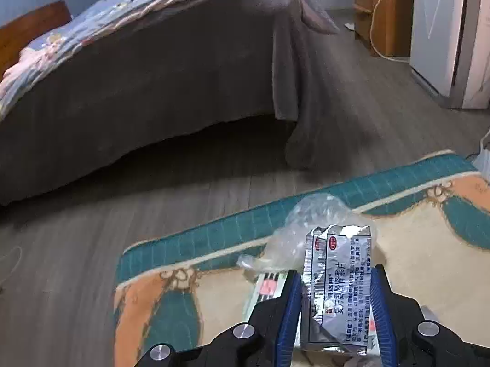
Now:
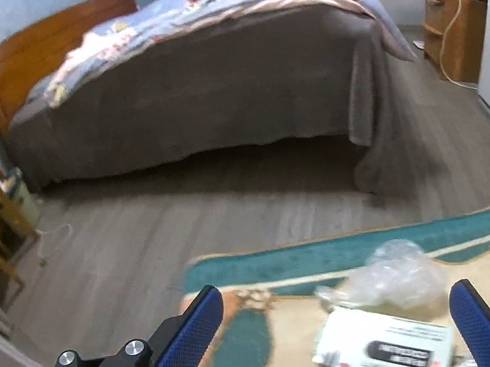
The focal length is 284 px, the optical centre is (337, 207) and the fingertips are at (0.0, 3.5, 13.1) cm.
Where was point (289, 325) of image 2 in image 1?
[216, 301]
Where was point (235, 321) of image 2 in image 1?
[162, 304]
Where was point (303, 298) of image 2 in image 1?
[227, 271]
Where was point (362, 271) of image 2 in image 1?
[282, 232]
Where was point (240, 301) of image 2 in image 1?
[165, 283]
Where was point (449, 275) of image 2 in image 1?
[379, 229]
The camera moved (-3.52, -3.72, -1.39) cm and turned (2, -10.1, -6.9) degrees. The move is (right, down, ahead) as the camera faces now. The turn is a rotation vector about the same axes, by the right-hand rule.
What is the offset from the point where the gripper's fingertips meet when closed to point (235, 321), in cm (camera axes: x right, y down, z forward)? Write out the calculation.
Match in image 1: (162, 304)
Lens distortion: noticeable, but triangulation still works here
Without the rotation = (162, 304) rotated by (-2, 10.1, 6.9) degrees = (214, 289)
Parallax in y = 289 − 321 = -32 px
Pixels from centre = 289 − 207 = 82 px
Depth = (focal length × move down − pixels from centre × move ahead) ÷ parallax = (284 × (-3.72) − 82 × (-1.39)) ÷ (-32) = (-1056.48 − (-113.98)) ÷ (-32) = -942.5 ÷ (-32) = 29.5 cm
Right of the camera ≈ -11.9 cm
Down from the camera ≈ 13.3 cm
Offset = (right, down, depth) − fingertips = (-11.9, 13.3, 29.5) − (0.0, 3.5, 13.1) = (-11.9, 9.8, 16.4) cm
Would the fingertips close on that exact spot? no
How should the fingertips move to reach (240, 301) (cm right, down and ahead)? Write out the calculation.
Match in image 1: (165, 283)
Lens distortion: noticeable, but triangulation still works here
Without the rotation = (165, 283) rotated by (-2, 10.1, 6.9) degrees = (219, 270)
Parallax in y = 270 − 301 = -31 px
Pixels from centre = 270 − 207 = 63 px
Depth = (focal length × move down − pixels from centre × move ahead) ÷ parallax = (284 × (-3.72) − 63 × (-1.39)) ÷ (-31) = (-1056.48 − (-87.57)) ÷ (-31) = -968.91 ÷ (-31) = 31.3 cm
Right of the camera ≈ -11.7 cm
Down from the camera ≈ 11.4 cm
Offset = (right, down, depth) − fingertips = (-11.7, 11.4, 31.3) − (0.0, 3.5, 13.1) = (-11.7, 7.9, 18.2) cm
Would the fingertips close on that exact spot? no
